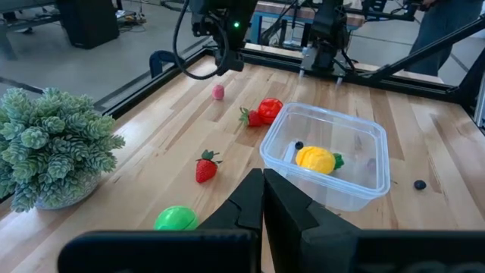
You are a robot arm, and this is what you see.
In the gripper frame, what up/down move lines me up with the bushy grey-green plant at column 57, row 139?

Down: 0.033 meters

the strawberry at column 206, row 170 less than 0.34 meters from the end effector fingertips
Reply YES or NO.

YES

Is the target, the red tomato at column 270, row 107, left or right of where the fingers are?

Right

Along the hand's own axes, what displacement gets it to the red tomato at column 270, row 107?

Right: 0.039 meters, down: 0.052 meters, forward: 0.381 meters

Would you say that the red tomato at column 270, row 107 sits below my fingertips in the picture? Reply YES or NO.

NO

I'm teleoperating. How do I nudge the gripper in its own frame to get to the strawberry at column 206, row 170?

Left: 0.067 meters, down: 0.113 meters, forward: 0.230 meters

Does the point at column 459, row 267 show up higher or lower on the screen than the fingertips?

Lower

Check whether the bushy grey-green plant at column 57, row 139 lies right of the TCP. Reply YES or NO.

NO

